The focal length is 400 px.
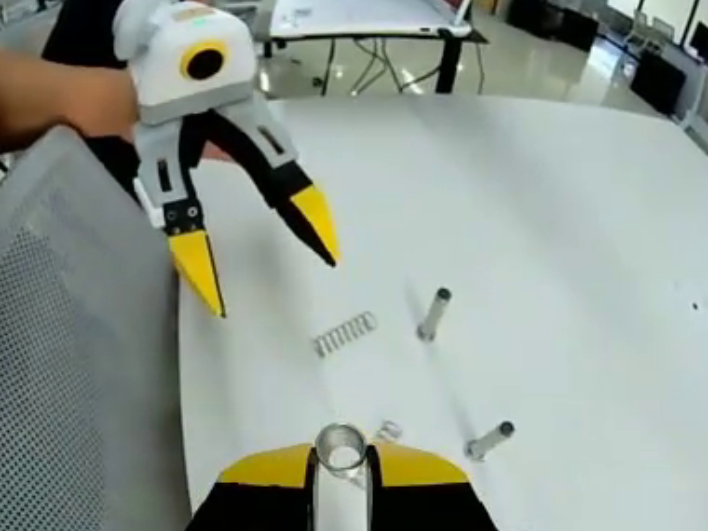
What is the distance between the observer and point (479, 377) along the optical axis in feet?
0.99

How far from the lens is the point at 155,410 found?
26.3 centimetres

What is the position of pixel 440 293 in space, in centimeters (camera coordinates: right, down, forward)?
(6.3, 2.0, 28.0)

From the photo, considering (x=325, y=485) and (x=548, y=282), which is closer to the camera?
(x=325, y=485)

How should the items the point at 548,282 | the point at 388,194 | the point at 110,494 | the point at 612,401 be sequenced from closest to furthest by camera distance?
the point at 110,494, the point at 612,401, the point at 548,282, the point at 388,194

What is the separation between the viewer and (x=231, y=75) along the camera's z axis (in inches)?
8.26

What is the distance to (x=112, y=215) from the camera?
28.3 centimetres

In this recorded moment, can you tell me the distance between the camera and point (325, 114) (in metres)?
0.54

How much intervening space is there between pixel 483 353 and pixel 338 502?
0.17 metres

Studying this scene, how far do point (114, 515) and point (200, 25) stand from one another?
306 mm

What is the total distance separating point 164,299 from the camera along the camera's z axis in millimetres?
322

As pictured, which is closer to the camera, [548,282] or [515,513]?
[515,513]

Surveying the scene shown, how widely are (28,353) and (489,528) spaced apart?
0.25 metres

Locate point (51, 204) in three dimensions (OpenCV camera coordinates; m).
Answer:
(-0.213, -0.045, 0.218)

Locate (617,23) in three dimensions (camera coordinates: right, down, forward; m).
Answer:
(3.793, -3.416, 3.870)

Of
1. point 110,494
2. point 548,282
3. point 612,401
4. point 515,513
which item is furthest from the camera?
point 548,282

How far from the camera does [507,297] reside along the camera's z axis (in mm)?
355

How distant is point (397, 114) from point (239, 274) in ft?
1.18

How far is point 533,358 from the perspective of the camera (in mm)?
315

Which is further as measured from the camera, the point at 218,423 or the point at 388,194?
the point at 388,194

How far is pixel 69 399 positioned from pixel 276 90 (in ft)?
7.68

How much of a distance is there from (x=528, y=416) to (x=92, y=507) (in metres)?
0.33

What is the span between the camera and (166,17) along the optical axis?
16.9 centimetres
